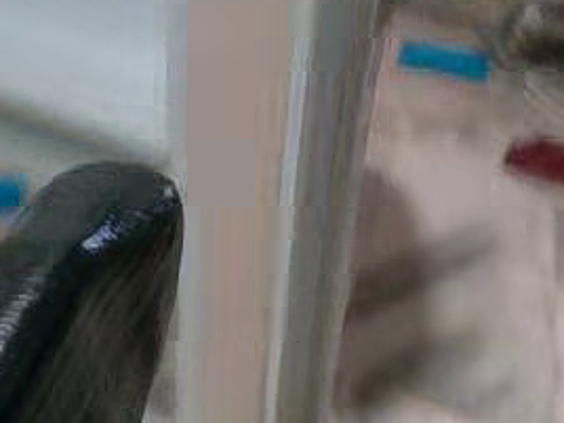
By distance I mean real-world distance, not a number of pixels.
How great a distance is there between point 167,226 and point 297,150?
1.258 feet

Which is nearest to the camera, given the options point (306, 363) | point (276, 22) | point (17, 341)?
point (17, 341)

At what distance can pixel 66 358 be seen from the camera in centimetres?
7.2

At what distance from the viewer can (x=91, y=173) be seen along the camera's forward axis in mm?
96

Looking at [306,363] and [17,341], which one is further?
[306,363]

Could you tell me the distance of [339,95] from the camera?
45.9 centimetres

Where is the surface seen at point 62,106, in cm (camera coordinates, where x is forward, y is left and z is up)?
(49.5, 12.3, 6.0)

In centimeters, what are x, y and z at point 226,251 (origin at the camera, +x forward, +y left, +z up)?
(49.0, 3.0, -2.2)

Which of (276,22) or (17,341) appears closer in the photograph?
(17,341)

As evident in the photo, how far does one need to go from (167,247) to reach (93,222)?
0.040 feet

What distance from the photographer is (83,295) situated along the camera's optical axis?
0.08 m

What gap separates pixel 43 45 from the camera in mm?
536

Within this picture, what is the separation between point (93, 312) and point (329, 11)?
37.1cm

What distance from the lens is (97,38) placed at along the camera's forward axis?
1.744 feet

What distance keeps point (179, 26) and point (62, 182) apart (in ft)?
1.02

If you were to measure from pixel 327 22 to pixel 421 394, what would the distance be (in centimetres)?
79.6

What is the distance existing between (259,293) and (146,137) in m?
0.12

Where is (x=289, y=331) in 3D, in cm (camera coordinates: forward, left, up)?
(55.6, -0.6, -7.7)

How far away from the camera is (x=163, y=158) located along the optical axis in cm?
45.1

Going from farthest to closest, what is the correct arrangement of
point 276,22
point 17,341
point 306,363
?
point 306,363 → point 276,22 → point 17,341

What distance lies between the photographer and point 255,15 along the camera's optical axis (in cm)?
41.9

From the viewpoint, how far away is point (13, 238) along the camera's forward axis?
0.08 meters
